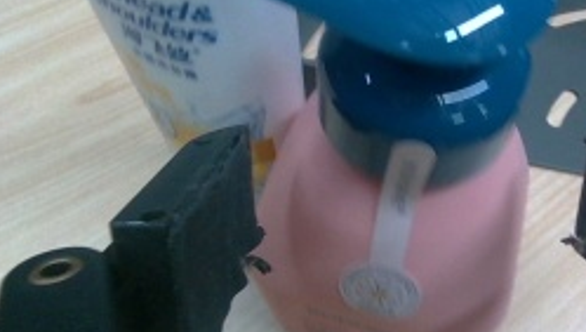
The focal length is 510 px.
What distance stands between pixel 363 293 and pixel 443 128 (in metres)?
0.05

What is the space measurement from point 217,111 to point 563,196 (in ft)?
0.50

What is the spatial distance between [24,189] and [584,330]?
22.9 cm

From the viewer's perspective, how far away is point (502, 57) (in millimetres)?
76

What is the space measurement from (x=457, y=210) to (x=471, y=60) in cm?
3.5

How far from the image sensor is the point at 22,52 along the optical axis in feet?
0.88

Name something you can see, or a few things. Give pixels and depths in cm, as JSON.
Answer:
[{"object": "pink pump bottle", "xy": [403, 227], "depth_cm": 9.9}]

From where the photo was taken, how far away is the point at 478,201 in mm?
98

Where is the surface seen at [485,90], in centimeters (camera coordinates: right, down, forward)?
(3.2, -1.2, 8.0)

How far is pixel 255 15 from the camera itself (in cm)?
11.4

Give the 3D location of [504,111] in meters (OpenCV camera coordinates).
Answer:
(0.035, -0.009, 0.080)

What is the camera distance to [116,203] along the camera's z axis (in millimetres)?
222

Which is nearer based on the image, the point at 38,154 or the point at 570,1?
the point at 38,154

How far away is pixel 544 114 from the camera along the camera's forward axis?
0.22 meters

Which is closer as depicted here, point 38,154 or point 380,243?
point 380,243

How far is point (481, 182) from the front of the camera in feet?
0.31

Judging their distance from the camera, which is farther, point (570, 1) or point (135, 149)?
point (570, 1)

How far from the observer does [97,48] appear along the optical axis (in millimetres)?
265
